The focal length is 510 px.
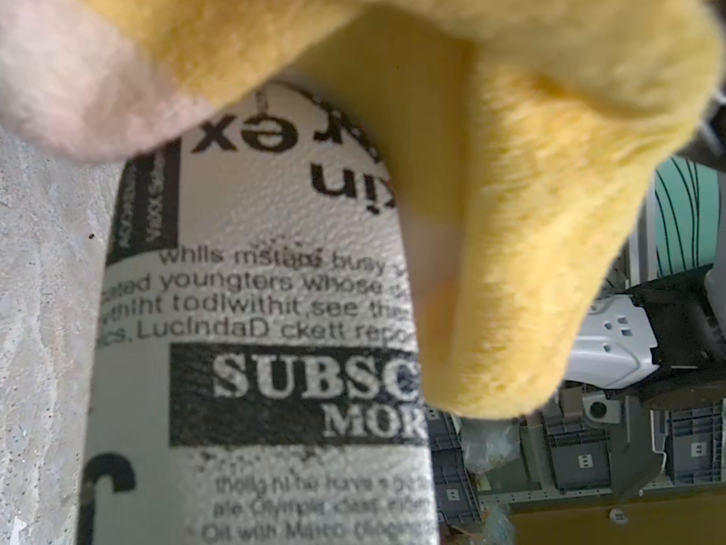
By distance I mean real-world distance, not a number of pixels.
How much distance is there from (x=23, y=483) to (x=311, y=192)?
0.664 ft

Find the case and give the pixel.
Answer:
[271,497]

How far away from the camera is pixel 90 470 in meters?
0.08

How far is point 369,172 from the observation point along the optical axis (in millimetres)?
112

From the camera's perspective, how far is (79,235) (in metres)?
0.28

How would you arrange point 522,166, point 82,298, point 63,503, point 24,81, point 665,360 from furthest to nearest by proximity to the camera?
point 665,360, point 82,298, point 63,503, point 522,166, point 24,81

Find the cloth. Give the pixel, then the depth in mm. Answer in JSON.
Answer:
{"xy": [485, 104], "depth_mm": 80}

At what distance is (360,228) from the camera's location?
0.11m

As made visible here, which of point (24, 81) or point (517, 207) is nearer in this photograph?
point (24, 81)

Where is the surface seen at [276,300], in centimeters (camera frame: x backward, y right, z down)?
(-9.4, -1.7, 0.5)

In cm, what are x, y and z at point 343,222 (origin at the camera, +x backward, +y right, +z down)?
(-10.4, -0.5, -0.9)

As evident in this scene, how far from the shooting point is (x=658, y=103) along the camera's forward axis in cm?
7.7

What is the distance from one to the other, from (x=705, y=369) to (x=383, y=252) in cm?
44.4

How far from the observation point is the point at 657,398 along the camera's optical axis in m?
0.48

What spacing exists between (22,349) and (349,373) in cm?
20.7

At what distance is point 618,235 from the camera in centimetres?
10.4

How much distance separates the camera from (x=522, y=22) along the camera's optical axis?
0.07m

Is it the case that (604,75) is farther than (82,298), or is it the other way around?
(82,298)
